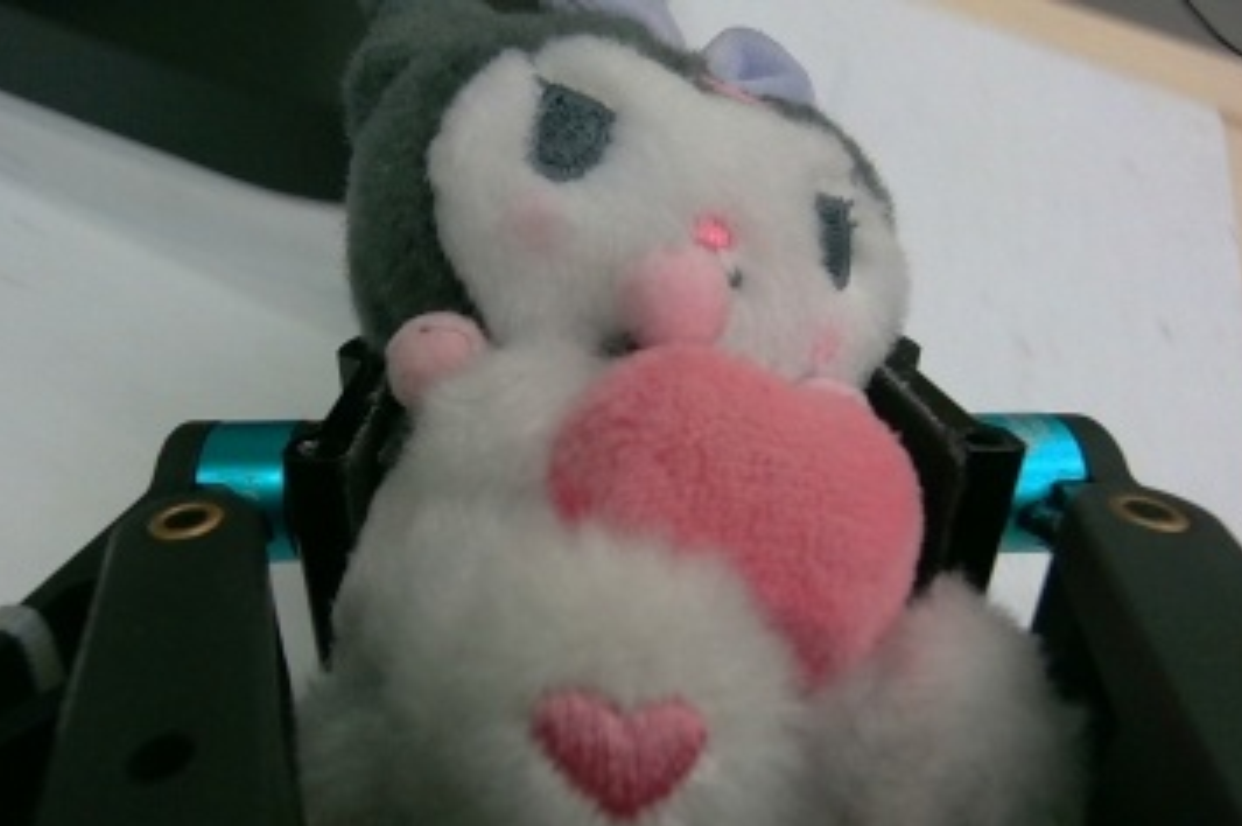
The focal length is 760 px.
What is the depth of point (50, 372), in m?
0.148
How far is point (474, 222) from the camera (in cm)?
8.2
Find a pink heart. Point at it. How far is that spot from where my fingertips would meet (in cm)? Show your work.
Where the fingertips would meet: pixel (618, 463), depth ≈ 11.2 cm
Pink heart: pixel (736, 502), depth ≈ 6.1 cm
Forward = object depth - fingertip depth = 6.1 - 11.2 = -5.1 cm
Right of the fingertips ≈ 0.5 cm
Down from the fingertips ≈ 0.0 cm
Straight-line distance = sqrt(forward^2 + right^2 + down^2) = sqrt((-5.1)^2 + 0.5^2 + 0.0^2) = 5.1 cm
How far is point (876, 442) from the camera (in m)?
0.067
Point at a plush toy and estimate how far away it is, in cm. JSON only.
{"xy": [641, 435], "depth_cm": 6.3}
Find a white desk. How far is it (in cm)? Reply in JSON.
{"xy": [8, 295], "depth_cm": 15.5}
